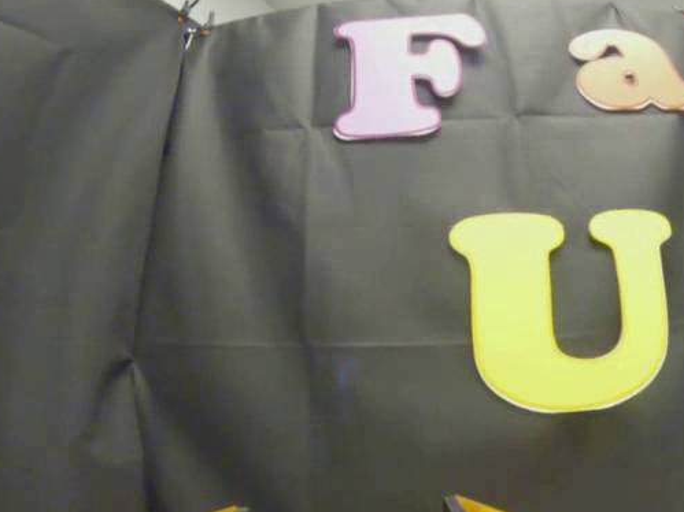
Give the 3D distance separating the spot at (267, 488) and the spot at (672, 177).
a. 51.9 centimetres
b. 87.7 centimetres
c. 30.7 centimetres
b.
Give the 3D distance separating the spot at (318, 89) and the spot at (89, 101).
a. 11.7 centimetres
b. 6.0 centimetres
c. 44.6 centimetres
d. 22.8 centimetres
c.
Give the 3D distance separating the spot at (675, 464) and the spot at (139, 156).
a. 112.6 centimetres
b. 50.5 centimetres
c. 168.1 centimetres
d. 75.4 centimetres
a.
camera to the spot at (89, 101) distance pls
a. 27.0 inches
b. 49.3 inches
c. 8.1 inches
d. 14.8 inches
a.
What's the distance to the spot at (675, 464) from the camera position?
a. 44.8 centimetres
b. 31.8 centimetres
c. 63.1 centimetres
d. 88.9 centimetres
a.
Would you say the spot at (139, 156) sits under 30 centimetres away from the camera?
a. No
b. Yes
a.
